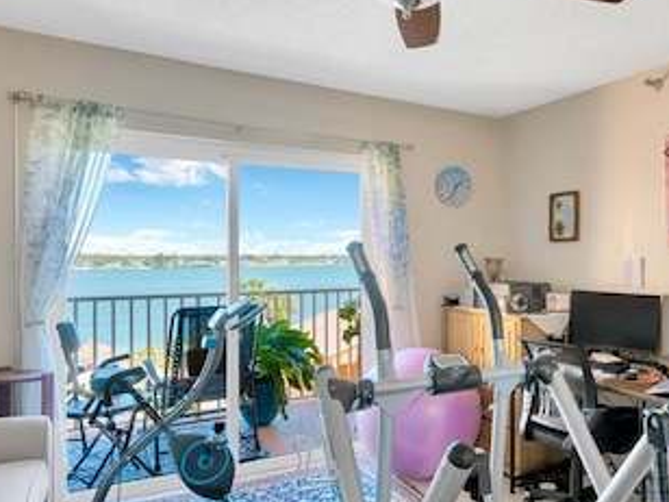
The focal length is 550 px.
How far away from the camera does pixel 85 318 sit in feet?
13.6

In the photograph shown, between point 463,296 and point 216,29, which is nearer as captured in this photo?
point 216,29

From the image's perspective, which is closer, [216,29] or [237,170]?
[216,29]

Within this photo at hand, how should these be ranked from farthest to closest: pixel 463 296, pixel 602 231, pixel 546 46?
pixel 463 296 > pixel 602 231 > pixel 546 46

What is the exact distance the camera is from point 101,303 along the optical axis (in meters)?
4.23

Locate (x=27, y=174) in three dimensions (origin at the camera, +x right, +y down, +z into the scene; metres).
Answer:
(-1.43, -0.37, 3.11)

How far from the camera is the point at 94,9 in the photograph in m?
2.73

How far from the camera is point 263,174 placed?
370 centimetres

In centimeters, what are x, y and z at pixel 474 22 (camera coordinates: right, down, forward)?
(66, -105, 245)

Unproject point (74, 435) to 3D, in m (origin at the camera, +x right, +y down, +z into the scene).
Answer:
(-1.69, 1.27, 4.27)

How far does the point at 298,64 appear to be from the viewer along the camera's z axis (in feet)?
10.6

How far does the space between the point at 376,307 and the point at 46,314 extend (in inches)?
83.6

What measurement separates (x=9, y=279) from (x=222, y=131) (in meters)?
1.28

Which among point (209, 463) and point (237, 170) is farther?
point (237, 170)

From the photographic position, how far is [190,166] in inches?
140

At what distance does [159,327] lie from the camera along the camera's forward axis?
4.37m

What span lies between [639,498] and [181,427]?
2956 mm

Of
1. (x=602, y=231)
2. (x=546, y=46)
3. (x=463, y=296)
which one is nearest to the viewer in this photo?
(x=546, y=46)

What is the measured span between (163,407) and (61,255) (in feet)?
3.74

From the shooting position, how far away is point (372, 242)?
12.3 feet

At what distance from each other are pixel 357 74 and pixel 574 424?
2593 mm

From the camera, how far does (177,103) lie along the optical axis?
3.38m

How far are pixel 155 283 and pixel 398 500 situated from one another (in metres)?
2.24
